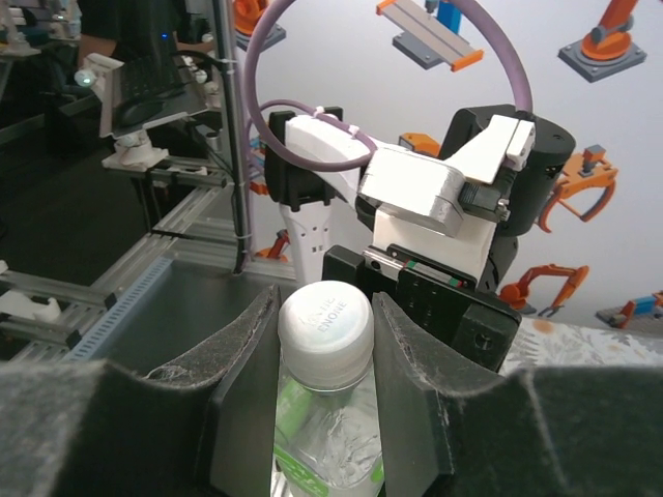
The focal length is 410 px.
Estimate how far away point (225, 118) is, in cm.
77.7
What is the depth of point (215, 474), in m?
0.07
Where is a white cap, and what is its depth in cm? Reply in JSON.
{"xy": [325, 318], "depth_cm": 13.0}
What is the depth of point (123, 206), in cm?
271.4
